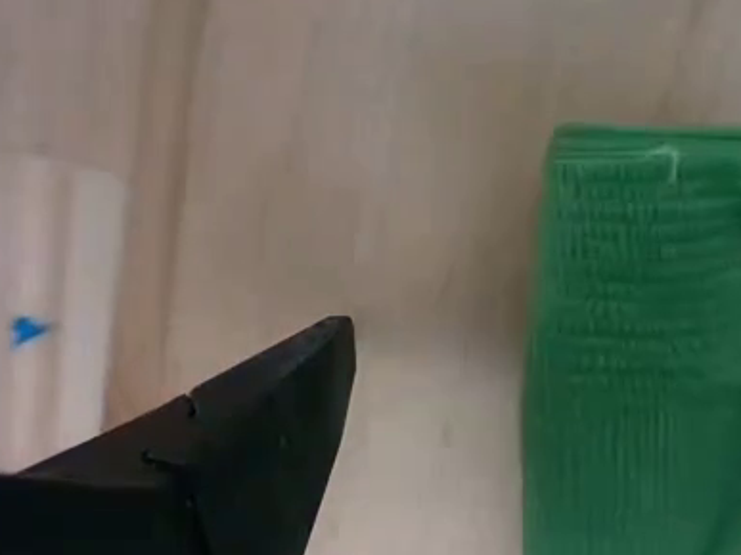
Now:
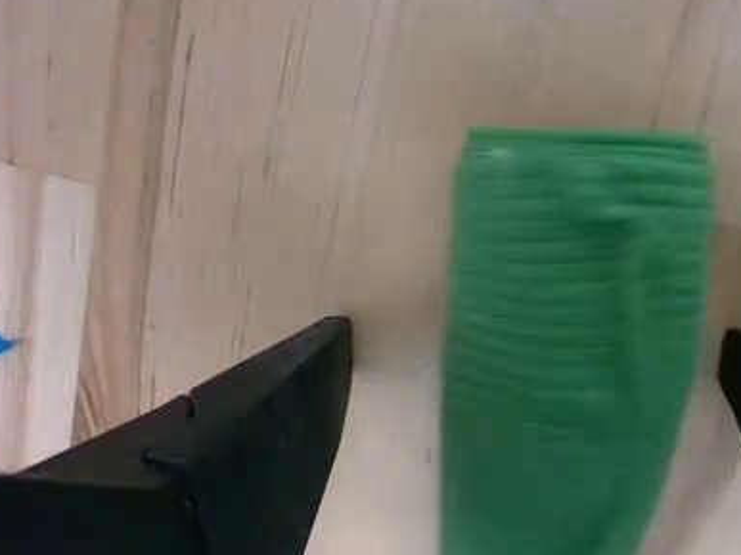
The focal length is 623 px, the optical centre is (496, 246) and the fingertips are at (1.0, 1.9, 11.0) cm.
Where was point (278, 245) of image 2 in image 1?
[301, 239]
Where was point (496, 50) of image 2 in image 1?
[511, 46]
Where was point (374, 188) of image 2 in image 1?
[395, 185]
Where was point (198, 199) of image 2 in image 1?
[222, 195]
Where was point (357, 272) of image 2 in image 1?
[382, 269]
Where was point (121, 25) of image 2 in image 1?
[150, 21]
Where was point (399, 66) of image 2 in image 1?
[418, 63]
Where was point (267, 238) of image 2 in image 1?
[290, 232]
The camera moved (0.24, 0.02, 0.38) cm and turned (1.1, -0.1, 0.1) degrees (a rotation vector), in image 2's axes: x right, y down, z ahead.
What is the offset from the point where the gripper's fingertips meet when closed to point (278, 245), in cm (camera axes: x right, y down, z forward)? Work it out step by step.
Same point in image 1: (301, 239)
Lens distortion: small
Corrected for the turn = (301, 239) rotated by (-1.1, 0.1, -0.1) degrees = (302, 251)
Shift in x = 302 - 278 = 24 px
Pixels from centre = 302 - 496 = -194 px
Depth = (focal length * move right - pixels from centre * move ahead) / shift = (623 * 0.24 - (-194) * 0.38) / 24 = (149.52 - (-73.72)) / 24 = 223.24 / 24 = 9.3 cm
Right of the camera = (x - centre x) * depth / focal length = (278 - 496) * 9.3 / 623 = -3.3 cm
Down from the camera = (y - centre y) * depth / focal length = (245 - 246) * 9.3 / 623 = 0.0 cm
Offset = (right, down, depth) - fingertips = (-3.3, 0.0, 9.3) - (1.0, 1.9, 11.0) = (-4.3, -1.9, -1.7) cm
Between the fingers? no
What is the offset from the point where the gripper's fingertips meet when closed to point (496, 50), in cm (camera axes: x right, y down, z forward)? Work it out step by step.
Same point in image 1: (511, 46)
Lens distortion: small
Corrected for the turn = (511, 46) rotated by (-1.1, 0.1, -0.1) degrees = (512, 59)
Shift in x = 512 - 496 = 16 px
Pixels from centre = 512 - 496 = 16 px
Depth = (focal length * move right - pixels from centre * move ahead) / shift = (623 * 0.24 - 16 * 0.38) / 16 = (149.52 - 6.08) / 16 = 143.44 / 16 = 9.0 cm
Right of the camera = (x - centre x) * depth / focal length = (496 - 496) * 9.0 / 623 = 0.0 cm
Down from the camera = (y - centre y) * depth / focal length = (50 - 246) * 9.0 / 623 = -2.8 cm
Offset = (right, down, depth) - fingertips = (0.0, -2.8, 9.0) - (1.0, 1.9, 11.0) = (-1.0, -4.7, -2.0) cm
Between the fingers? no
